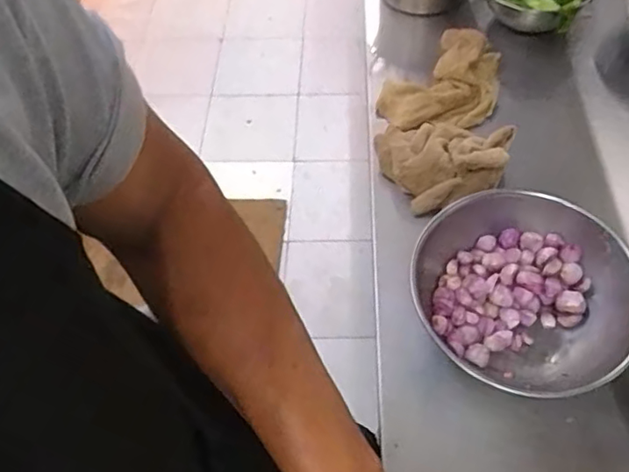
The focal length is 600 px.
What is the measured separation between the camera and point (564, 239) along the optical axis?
62.5cm

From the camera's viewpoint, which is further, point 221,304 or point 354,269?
point 354,269

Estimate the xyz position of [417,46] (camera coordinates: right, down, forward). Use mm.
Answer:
(171, -316, 993)

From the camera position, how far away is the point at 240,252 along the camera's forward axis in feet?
1.40

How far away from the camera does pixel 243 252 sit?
42.9 centimetres

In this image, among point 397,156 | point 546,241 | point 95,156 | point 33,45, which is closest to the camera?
point 33,45

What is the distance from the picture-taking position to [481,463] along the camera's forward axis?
606 mm

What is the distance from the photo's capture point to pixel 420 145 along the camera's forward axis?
0.73m

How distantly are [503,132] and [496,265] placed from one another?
18.0 cm

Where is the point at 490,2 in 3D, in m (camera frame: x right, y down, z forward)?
(0.260, -0.345, 0.871)

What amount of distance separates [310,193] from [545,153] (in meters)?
1.12

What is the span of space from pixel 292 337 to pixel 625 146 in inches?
24.52

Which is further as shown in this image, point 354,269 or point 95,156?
point 354,269

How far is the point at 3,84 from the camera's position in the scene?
24.6 cm

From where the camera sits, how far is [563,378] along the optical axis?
57.3 cm

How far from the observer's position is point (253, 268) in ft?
1.41

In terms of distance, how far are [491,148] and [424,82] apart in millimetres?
194

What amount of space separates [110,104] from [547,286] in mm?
466

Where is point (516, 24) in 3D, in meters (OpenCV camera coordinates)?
(0.299, -0.314, 0.873)

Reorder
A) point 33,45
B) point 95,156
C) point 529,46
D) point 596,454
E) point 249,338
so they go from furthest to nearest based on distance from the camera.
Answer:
point 529,46, point 596,454, point 249,338, point 95,156, point 33,45

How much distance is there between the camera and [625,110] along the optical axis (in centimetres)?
80.9
